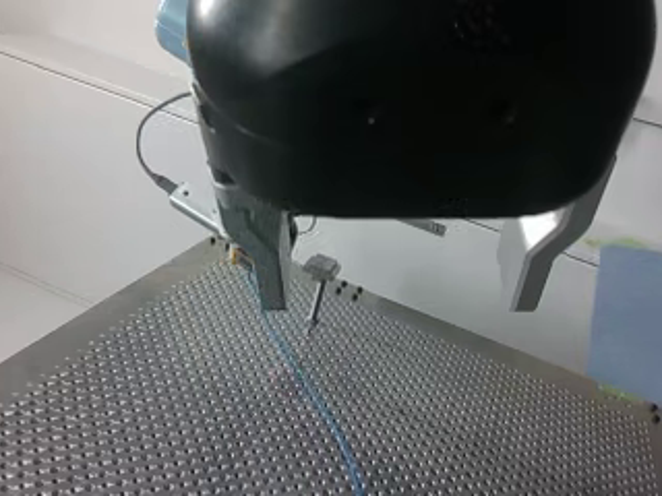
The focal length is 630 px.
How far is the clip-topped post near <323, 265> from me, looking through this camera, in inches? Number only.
34.3
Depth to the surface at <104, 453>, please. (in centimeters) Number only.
63.8
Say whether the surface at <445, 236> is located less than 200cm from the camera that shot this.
Yes
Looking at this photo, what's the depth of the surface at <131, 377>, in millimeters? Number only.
748
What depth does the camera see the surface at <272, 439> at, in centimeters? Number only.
70.9
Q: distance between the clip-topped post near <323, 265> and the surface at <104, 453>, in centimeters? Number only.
36.8
